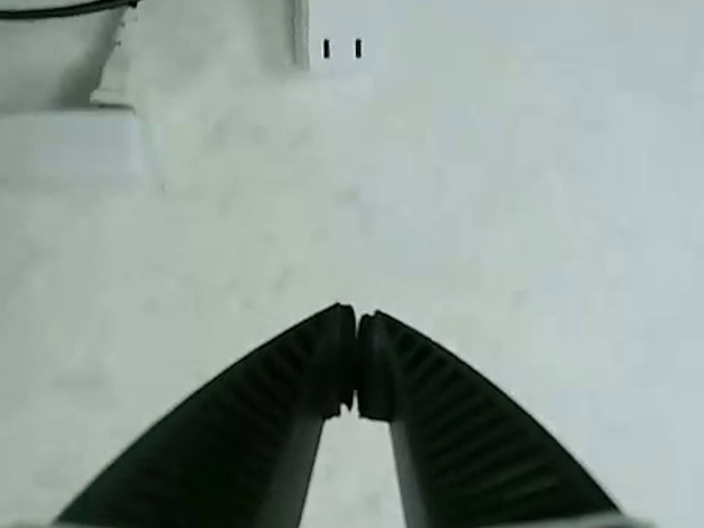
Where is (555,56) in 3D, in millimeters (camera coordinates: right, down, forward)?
(89, -91, 304)

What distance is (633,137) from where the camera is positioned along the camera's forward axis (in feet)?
1.03

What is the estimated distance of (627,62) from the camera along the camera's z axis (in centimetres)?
31.1

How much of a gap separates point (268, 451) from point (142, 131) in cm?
19.9

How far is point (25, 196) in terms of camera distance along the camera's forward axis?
0.858 ft

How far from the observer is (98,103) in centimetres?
26.6

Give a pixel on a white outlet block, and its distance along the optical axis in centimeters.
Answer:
[338, 0], 28.1 centimeters

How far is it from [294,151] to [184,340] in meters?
0.09

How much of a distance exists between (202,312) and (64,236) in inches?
2.27

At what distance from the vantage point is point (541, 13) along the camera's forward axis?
0.30 m

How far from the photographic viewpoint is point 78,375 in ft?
0.88

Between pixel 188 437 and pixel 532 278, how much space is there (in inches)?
9.07

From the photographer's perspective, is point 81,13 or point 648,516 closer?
point 81,13

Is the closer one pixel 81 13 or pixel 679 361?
pixel 81 13

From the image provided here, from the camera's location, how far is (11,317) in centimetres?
26.2

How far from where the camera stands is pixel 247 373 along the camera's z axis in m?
0.12

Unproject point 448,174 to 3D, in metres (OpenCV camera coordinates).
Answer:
(0.041, -0.038, 0.296)
